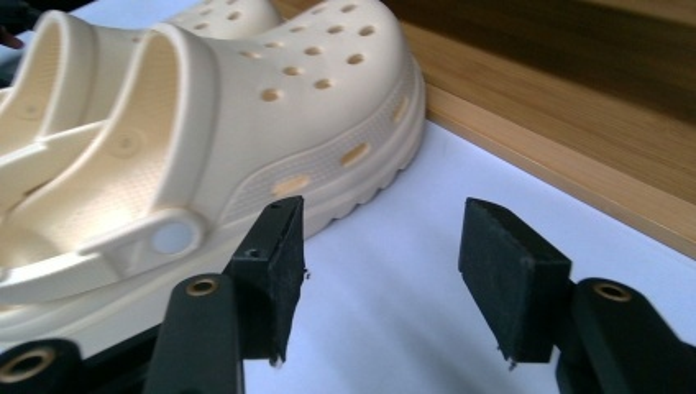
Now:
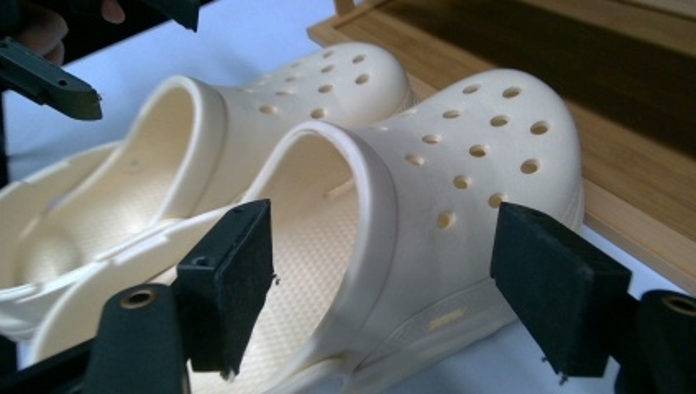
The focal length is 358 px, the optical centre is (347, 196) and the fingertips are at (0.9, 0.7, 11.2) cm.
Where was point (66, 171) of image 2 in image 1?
out of view
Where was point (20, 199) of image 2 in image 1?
out of view
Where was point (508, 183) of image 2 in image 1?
[334, 72]
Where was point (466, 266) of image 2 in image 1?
[294, 134]
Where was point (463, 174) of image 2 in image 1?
[295, 66]
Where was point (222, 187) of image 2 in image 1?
[102, 108]
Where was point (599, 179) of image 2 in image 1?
[448, 87]
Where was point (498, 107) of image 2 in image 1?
[335, 20]
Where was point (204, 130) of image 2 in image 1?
[72, 52]
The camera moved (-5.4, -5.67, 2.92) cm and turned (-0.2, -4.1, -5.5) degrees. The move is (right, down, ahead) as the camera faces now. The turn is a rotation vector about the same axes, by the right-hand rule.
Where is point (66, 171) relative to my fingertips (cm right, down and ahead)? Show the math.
Match in image 1: out of view, so can't triangulate
Depth by eye ≈ 19.9 cm
Right of the camera ≈ -15.8 cm
Down from the camera ≈ -1.4 cm
Offset = (right, down, depth) − fingertips = (-15.8, -1.4, 19.9) − (0.9, 0.7, 11.2) = (-16.7, -2.1, 8.7) cm
If I closed now, would that point be between the fingertips? no
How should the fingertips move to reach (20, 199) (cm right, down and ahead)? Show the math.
Match in image 1: out of view, so can't triangulate
Depth by eye ≈ 18.9 cm
Right of the camera = (x − centre x) × depth / focal length = (20 − 347) × 18.9 / 358 = -17.3 cm
Down from the camera = (y − centre y) × depth / focal length = (199 − 196) × 18.9 / 358 = 0.2 cm
Offset = (right, down, depth) − fingertips = (-17.3, 0.2, 18.9) − (0.9, 0.7, 11.2) = (-18.2, -0.5, 7.7) cm
If I closed now, would that point be between the fingertips? no
